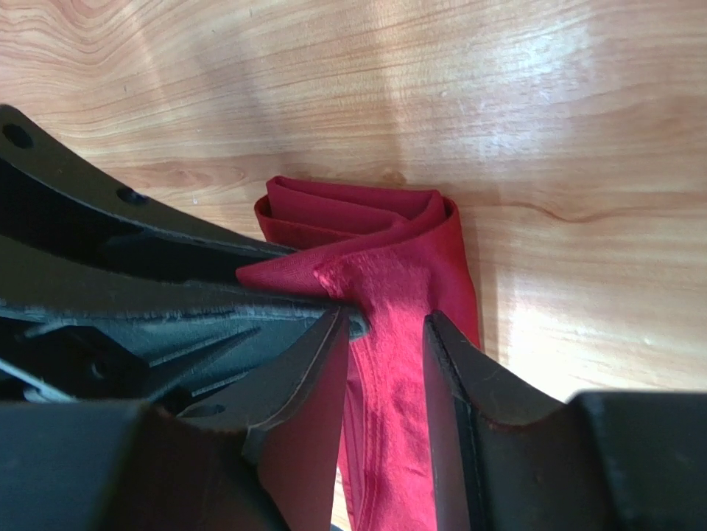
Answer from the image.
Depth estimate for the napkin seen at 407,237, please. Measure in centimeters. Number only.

14.6

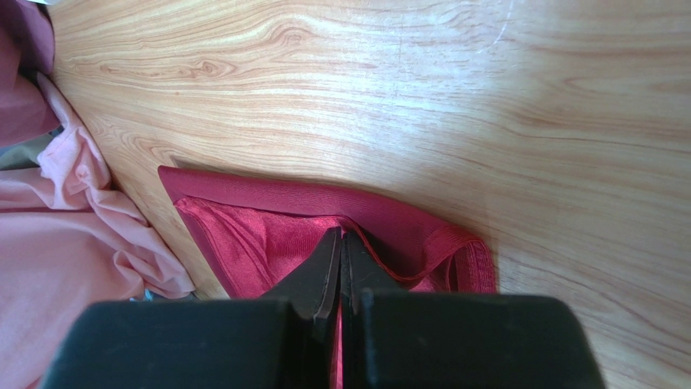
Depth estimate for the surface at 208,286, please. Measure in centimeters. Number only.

45.8

